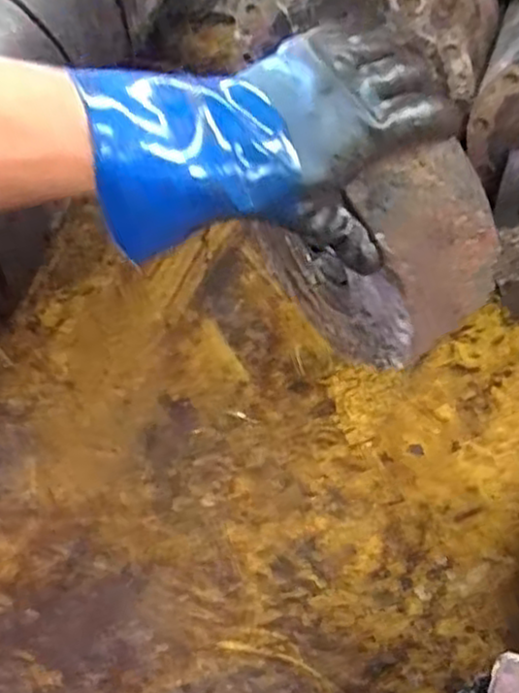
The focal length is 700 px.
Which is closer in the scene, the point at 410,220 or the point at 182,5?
the point at 410,220

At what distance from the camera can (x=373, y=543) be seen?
1.938 feet

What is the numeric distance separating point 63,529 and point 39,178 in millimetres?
352

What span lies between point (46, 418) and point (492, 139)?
483 millimetres

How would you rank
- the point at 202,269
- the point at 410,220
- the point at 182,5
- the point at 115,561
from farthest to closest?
the point at 182,5, the point at 202,269, the point at 115,561, the point at 410,220

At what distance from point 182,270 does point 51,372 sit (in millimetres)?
165

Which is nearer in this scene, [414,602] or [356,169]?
[356,169]

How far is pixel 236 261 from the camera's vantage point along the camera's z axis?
74.8cm

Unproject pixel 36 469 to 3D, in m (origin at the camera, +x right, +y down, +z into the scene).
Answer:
(-0.205, 0.118, 0.669)

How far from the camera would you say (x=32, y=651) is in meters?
0.582

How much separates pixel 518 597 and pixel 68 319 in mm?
512

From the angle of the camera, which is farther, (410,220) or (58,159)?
(410,220)

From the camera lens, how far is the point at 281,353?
696mm

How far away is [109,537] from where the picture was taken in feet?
2.060

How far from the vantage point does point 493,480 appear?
60.2 cm

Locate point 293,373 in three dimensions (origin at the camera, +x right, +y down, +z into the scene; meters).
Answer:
(0.034, 0.029, 0.686)

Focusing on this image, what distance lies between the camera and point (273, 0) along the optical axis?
646mm

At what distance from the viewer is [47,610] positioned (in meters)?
0.600

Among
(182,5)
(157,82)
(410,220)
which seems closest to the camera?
(157,82)

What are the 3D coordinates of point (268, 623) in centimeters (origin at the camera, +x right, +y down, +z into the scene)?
(0.6, 23.8, 57.0)

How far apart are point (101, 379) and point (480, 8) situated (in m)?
0.463

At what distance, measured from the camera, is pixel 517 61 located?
1.851ft

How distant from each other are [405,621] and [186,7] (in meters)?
0.748
